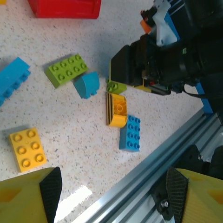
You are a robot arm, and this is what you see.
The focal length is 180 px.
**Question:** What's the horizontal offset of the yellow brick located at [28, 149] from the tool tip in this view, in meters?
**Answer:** left: 0.105

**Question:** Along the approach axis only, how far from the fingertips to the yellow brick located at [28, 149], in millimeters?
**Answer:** 105

